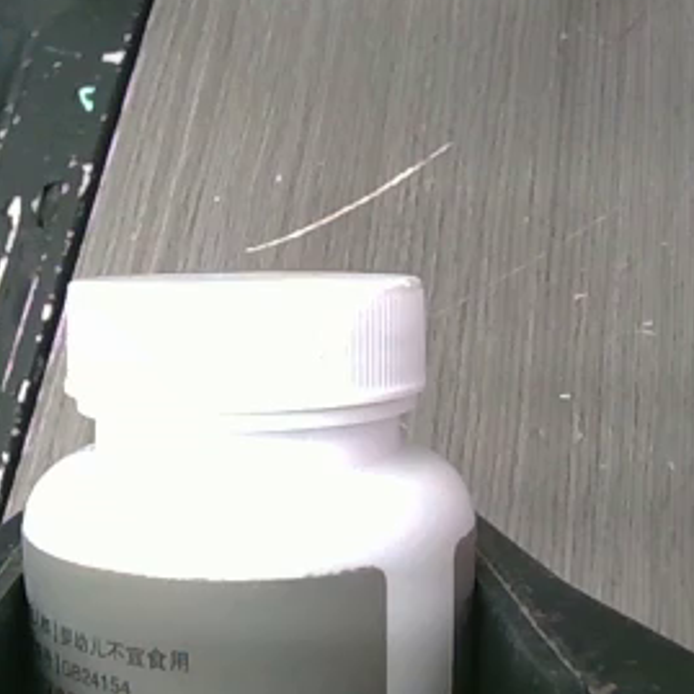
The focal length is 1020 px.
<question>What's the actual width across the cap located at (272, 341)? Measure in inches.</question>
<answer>Around 0.5 in across.</answer>
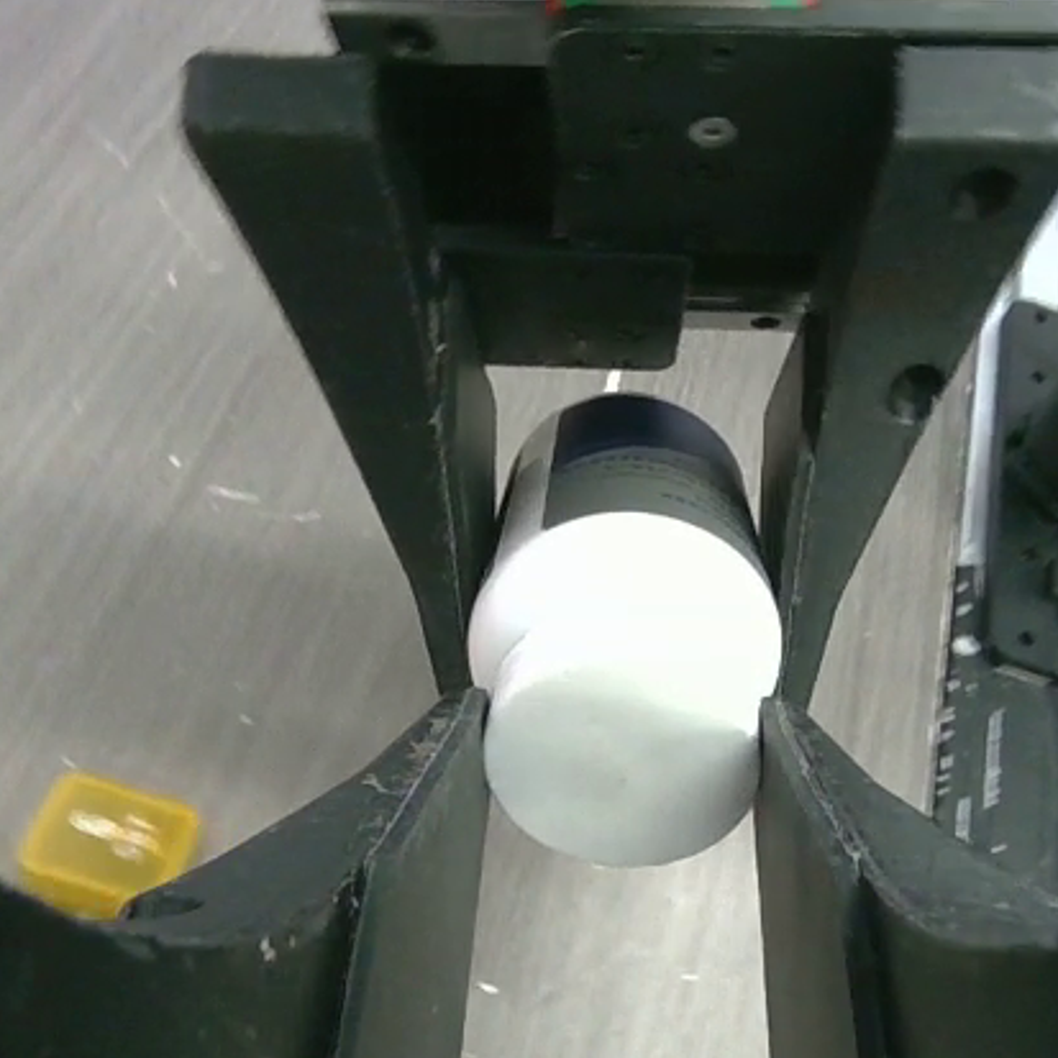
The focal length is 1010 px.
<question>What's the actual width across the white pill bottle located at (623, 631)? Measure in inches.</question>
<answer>Around 1.9 in across.</answer>
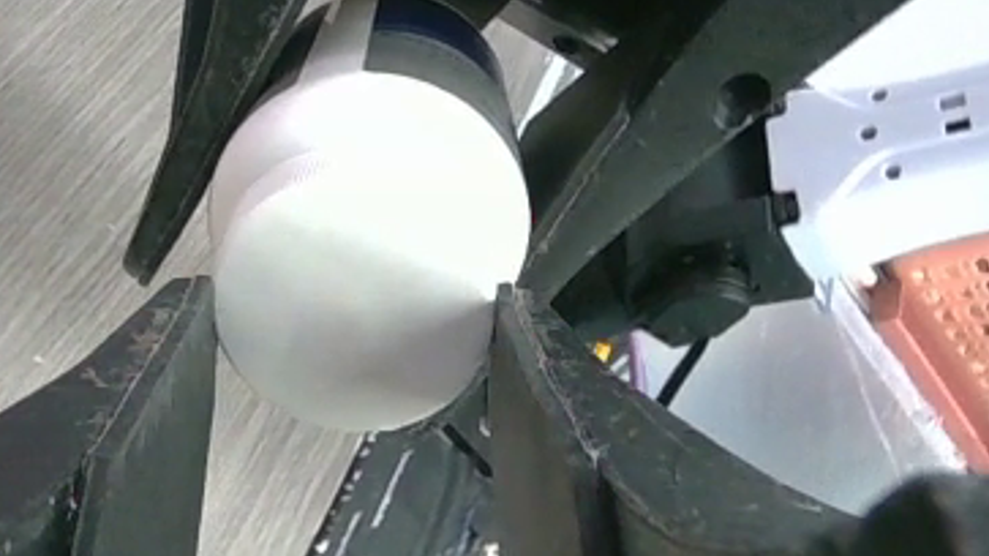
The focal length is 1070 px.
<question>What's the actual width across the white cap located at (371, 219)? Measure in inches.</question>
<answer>Around 1.8 in across.</answer>
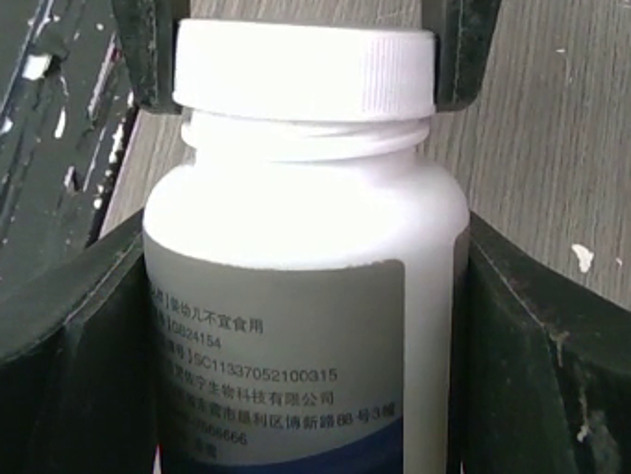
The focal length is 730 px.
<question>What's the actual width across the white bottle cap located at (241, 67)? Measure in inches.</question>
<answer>Around 0.5 in across.</answer>
